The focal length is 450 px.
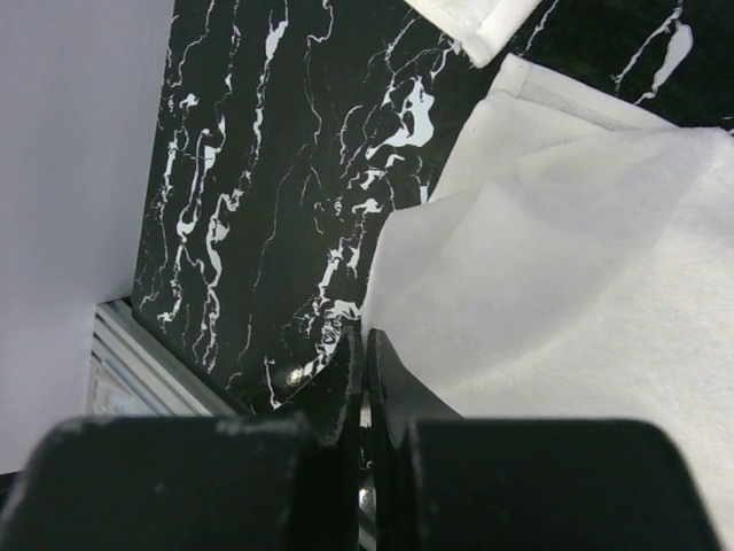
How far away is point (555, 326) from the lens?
244 millimetres

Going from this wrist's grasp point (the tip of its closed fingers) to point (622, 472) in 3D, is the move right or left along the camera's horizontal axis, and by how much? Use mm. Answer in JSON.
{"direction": "right", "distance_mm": 20}

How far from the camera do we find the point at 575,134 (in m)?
0.223

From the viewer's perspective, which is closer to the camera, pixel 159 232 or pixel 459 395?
pixel 459 395

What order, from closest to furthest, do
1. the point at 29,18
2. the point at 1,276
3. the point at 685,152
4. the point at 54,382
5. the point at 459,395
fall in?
the point at 685,152 < the point at 459,395 < the point at 29,18 < the point at 1,276 < the point at 54,382

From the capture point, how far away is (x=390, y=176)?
287mm

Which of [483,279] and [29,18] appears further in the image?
[29,18]

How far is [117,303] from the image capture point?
1.720ft

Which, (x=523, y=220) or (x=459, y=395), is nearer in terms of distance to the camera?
(x=523, y=220)

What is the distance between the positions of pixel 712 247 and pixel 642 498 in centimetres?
22.0

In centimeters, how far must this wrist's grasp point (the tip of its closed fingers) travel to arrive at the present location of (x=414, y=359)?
13.2

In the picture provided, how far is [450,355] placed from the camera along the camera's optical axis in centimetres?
26.9

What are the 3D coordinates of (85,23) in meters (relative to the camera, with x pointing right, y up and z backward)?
(-0.227, 0.203, -0.351)

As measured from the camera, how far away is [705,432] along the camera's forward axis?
8.55 inches

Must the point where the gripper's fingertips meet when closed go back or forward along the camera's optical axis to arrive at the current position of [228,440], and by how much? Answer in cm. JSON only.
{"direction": "back", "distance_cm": 11.6}

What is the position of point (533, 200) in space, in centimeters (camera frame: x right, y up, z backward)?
(8.5, 4.2, -23.5)

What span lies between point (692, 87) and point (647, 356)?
0.128 metres

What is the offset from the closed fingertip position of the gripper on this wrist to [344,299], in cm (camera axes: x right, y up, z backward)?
(-1.8, 0.6, -17.9)

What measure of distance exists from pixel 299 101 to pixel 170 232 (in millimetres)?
192

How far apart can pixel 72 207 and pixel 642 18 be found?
470 millimetres

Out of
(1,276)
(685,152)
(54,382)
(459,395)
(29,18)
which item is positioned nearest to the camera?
(685,152)

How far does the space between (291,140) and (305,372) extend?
0.591 feet

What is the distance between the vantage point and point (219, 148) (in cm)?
36.1

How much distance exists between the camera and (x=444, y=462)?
0.107 ft

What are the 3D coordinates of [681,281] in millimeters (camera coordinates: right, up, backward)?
(147, -1, -210)

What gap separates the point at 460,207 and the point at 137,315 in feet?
1.349

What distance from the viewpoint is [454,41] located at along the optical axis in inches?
9.80
